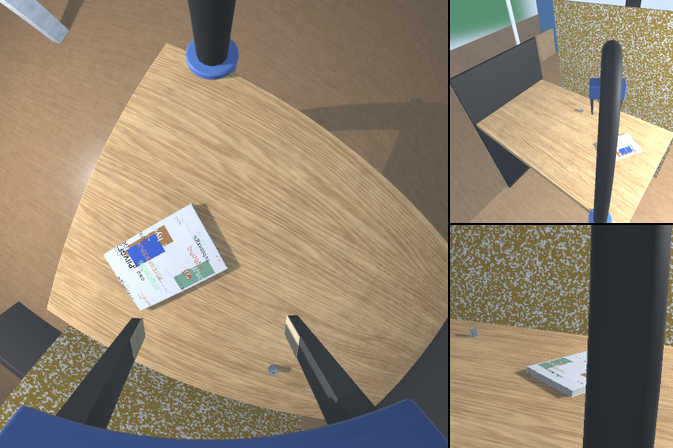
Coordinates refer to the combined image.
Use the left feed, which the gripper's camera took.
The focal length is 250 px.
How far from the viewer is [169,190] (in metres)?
0.412

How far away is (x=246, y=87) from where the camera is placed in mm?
384

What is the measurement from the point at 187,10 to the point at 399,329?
171.9 cm

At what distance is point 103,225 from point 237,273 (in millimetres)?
260

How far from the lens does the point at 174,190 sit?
16.23 inches

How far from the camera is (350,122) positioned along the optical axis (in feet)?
3.965

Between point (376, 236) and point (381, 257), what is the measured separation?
0.052 meters

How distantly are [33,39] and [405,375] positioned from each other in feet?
8.415

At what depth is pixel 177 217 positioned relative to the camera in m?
0.409

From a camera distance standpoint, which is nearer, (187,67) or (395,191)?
(187,67)

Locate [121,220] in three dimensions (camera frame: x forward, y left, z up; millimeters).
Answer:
(418, 182, 5)

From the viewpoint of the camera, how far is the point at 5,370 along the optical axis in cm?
146.3

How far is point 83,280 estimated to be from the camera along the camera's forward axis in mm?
436

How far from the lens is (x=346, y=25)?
108.3cm

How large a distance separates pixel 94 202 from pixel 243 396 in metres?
0.550

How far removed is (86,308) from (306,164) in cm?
51.6

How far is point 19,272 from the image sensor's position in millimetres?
1285

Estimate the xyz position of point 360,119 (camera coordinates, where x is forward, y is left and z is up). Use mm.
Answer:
(1206, -790, 599)

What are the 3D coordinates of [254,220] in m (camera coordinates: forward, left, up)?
(0.428, -0.052, 0.005)
